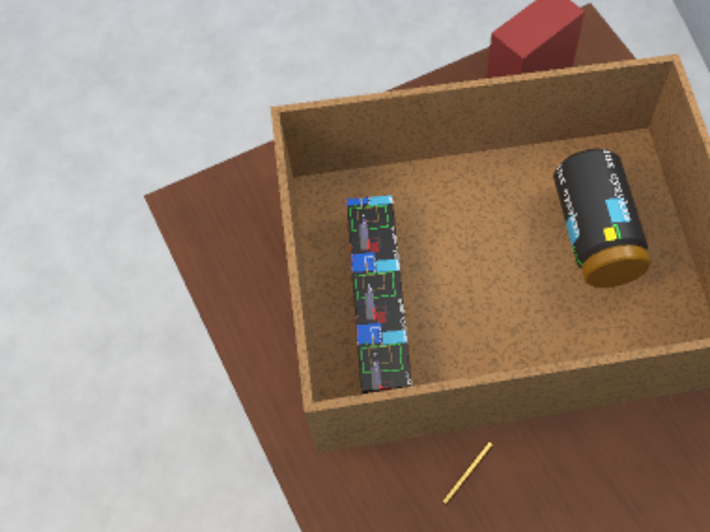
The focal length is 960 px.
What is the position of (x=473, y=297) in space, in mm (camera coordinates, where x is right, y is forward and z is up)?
(116, 933, -31)

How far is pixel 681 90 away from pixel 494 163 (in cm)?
20.6

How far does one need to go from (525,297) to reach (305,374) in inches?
10.17

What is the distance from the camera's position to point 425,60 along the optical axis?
184.1 centimetres

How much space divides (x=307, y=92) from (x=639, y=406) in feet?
3.64

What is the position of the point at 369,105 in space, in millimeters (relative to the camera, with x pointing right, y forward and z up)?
(14, 908, 153)

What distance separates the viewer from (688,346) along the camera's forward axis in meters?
0.78

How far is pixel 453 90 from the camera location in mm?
903

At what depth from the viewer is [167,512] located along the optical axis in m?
1.49

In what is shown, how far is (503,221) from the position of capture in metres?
0.97

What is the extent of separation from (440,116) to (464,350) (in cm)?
23.1

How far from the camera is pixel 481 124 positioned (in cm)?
96.0

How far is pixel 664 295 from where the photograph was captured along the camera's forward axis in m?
0.92

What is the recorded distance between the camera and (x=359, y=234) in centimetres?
92.9
